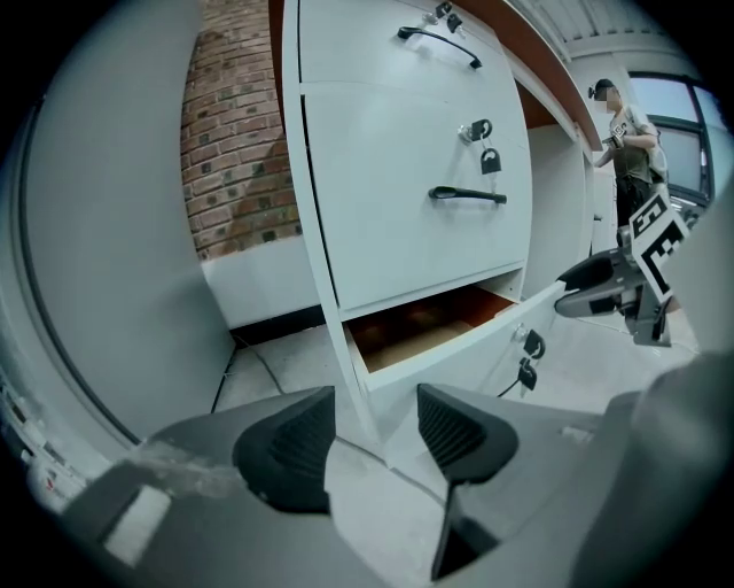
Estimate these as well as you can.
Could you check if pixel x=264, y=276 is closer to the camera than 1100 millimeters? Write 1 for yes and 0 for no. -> 1
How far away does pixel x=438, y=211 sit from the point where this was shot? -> 14.1 centimeters from the camera.
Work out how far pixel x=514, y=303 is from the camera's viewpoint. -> Around 25.0 centimeters.
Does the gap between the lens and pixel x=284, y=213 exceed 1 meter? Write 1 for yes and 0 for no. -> 0
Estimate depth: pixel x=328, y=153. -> About 9.7 centimeters.
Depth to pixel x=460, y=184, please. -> Maybe 13.8 centimeters.
